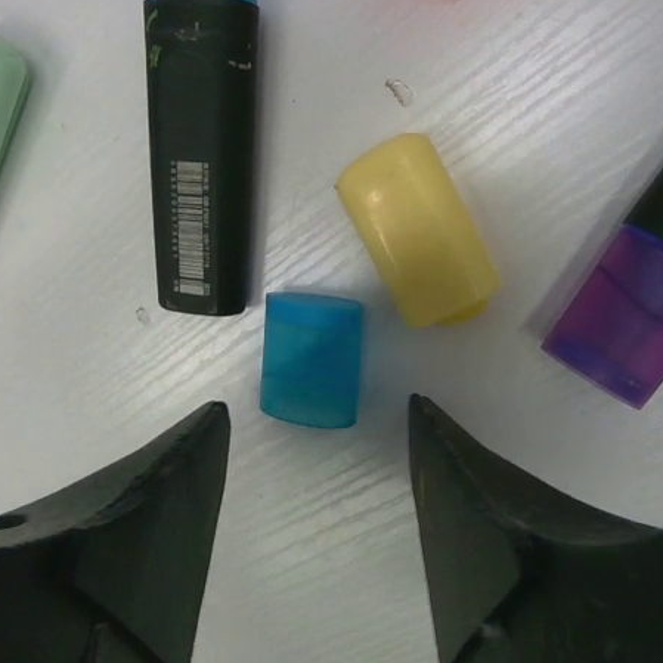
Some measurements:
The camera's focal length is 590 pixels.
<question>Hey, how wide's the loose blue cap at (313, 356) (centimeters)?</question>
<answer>The loose blue cap at (313, 356): about 2.4 centimeters.</answer>
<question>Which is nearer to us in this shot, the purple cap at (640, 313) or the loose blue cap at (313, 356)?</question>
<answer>The purple cap sits closer.</answer>
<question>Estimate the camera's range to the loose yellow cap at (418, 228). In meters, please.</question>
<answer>Its depth is about 0.127 meters.</answer>
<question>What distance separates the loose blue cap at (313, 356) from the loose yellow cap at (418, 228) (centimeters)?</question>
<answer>Just about 3.9 centimeters.</answer>
